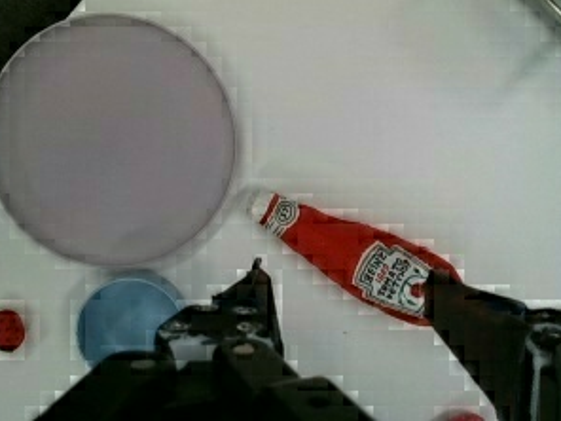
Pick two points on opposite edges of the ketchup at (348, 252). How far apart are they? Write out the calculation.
Physical size ≈ 6.4 cm
Opposite edges: (334, 282), (363, 224)
Size in the image = √((363 - 334)² + (282 - 224)²) = 65 px
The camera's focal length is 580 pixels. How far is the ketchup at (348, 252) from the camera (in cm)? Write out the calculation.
Depth = focal length × physical size / size in the image = 580 × 6.4 / 65 = 57.1 cm
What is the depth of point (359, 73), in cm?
62.0
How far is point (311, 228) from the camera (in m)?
0.585
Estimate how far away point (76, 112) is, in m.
0.600
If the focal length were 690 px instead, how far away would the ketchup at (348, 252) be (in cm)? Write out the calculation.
Depth = focal length × physical size / size in the image = 690 × 6.4 / 65 = 67.9 cm
